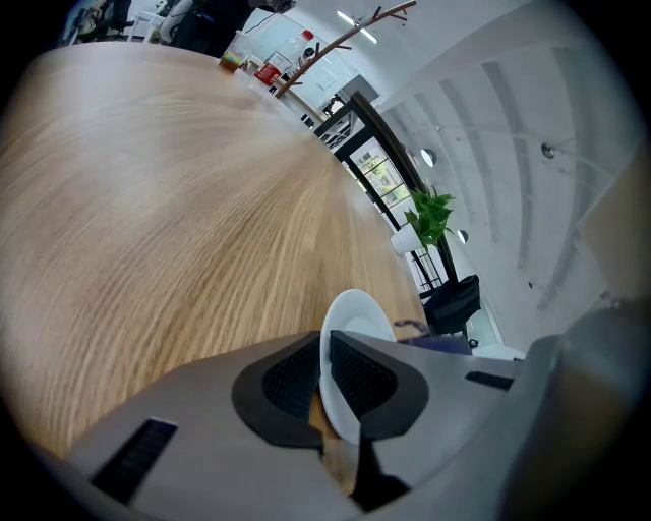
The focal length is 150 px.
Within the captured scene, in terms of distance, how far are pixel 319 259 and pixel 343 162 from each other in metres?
0.708

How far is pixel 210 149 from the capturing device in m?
0.103

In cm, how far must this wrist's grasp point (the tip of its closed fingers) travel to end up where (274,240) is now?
8.4

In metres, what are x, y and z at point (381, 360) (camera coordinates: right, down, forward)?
(0.028, 0.051, 0.065)

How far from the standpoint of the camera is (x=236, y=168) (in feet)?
0.395

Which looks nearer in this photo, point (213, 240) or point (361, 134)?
point (213, 240)

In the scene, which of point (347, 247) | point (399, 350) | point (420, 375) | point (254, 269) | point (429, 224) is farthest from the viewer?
point (429, 224)

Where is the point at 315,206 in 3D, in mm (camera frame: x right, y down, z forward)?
(-12, -71, 206)

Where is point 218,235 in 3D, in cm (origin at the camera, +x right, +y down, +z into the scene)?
(-6.7, -1.4, 8.6)

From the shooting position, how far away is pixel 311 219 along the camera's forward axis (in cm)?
18.2

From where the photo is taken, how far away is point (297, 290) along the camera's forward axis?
0.386 ft

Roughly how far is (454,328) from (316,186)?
1.421m

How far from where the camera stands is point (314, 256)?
0.505 feet

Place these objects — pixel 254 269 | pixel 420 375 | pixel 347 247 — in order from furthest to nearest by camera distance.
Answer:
pixel 347 247, pixel 254 269, pixel 420 375

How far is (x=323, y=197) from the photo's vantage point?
24.3 cm

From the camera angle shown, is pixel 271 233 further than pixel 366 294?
No

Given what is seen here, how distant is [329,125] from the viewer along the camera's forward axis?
1.844 ft

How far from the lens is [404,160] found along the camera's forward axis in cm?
59.6

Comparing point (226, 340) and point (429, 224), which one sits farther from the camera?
point (429, 224)

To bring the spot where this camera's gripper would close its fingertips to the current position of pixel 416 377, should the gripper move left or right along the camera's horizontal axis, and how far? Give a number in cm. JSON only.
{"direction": "right", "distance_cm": 2.9}

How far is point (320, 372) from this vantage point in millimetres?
98

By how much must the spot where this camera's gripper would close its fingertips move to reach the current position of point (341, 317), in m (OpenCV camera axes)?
(0.008, 0.003, 0.027)

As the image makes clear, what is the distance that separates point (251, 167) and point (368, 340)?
7.34 inches

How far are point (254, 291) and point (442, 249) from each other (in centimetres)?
114.8

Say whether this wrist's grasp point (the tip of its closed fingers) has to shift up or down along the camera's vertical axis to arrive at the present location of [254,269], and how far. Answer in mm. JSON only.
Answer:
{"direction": "up", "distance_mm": 46}

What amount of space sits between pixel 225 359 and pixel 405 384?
0.084m

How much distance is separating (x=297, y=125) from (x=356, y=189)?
28.1 centimetres
